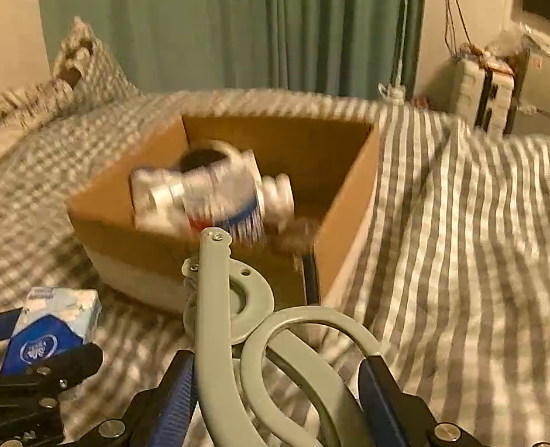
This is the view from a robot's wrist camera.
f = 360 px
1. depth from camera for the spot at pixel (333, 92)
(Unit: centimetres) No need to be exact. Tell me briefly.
It's 228 centimetres away.
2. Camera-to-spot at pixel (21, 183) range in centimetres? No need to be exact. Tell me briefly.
That's 42 centimetres.
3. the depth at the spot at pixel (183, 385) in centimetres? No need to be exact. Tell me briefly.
It's about 9 centimetres away.
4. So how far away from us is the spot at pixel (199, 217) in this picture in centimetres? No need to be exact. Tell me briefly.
Close to 29 centimetres.
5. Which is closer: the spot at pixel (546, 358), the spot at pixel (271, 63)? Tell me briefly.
The spot at pixel (546, 358) is closest.
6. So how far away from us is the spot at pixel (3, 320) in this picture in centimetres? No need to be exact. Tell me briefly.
Roughly 18 centimetres from the viewpoint.
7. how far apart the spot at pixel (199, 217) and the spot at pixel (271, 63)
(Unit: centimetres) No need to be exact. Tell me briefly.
They're about 223 centimetres apart.
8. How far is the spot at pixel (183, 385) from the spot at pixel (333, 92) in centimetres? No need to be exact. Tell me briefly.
Best guess: 241 centimetres.
